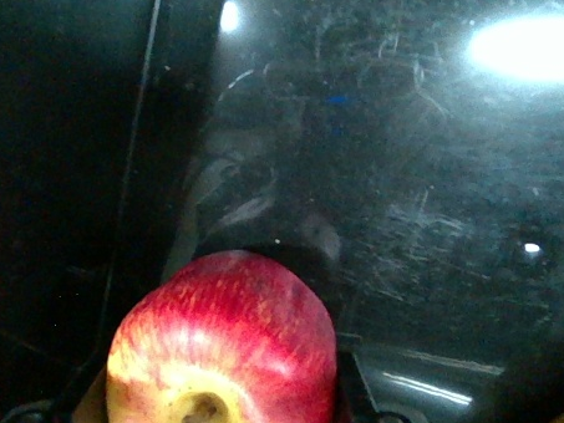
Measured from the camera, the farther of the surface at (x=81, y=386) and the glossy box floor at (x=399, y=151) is the glossy box floor at (x=399, y=151).
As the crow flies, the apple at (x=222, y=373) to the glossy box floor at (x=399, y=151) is 9.6 centimetres.
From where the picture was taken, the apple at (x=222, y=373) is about 12.1 centimetres away.
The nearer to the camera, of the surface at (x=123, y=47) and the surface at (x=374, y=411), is the surface at (x=374, y=411).
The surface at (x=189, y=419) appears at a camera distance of 12.9 centimetres.
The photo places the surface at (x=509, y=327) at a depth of 18.0 centimetres.
